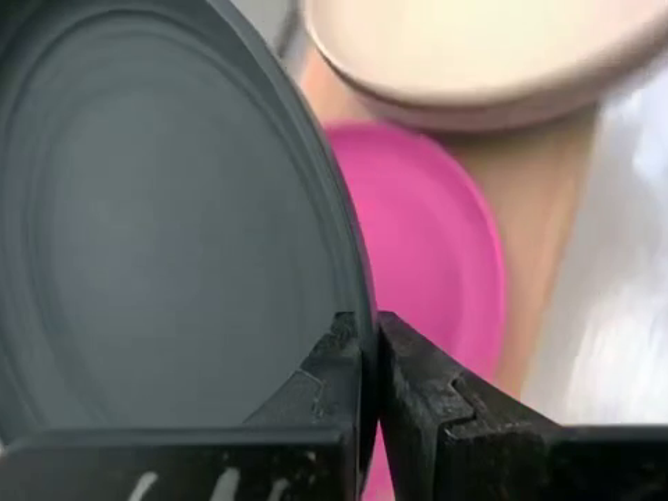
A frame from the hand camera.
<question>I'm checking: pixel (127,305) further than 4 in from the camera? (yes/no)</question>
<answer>Yes.</answer>
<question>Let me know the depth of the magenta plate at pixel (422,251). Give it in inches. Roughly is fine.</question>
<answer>9 in.</answer>
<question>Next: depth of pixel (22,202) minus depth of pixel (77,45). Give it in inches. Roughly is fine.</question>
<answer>1 in.</answer>
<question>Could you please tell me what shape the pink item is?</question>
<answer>Round, like a disc</answer>
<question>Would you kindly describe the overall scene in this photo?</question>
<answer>A close-up view shows a dark grey plate filling the left side, with a black gripper at the bottom. Behind it are a bright pink plate and a pale, cream-coloured round dish on a light wooden surface. A shiny, silvery-grey surface is visible on the right, and the background is blurry.</answer>
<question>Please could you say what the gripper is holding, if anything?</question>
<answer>The rim of a dark grey plate</answer>
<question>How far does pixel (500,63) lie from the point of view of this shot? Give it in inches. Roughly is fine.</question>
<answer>7 in.</answer>
